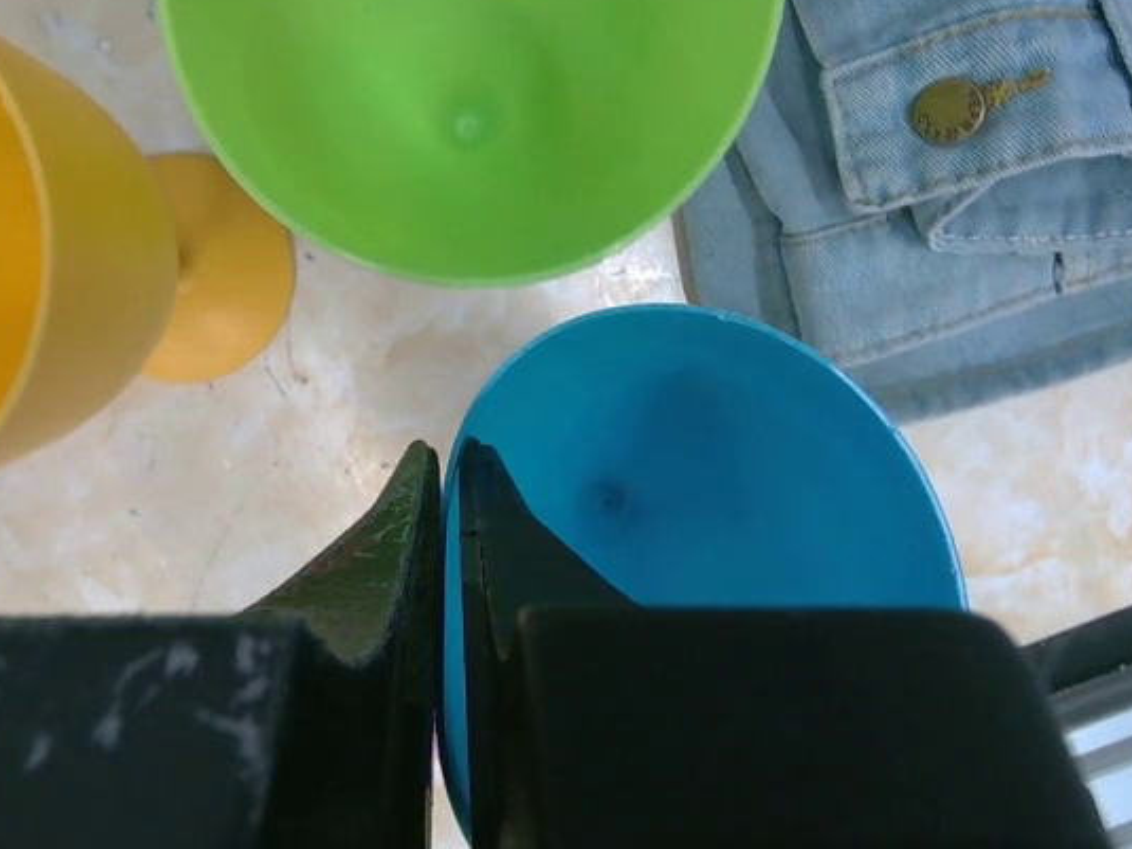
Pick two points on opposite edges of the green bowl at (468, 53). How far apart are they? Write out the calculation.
True span ~ 7.8 cm
Edge pixels: (172, 59), (769, 59)
Span in the image = 769 - 172 = 597 px
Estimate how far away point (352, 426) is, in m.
0.279
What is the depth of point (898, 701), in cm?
3.2
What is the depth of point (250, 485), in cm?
28.0
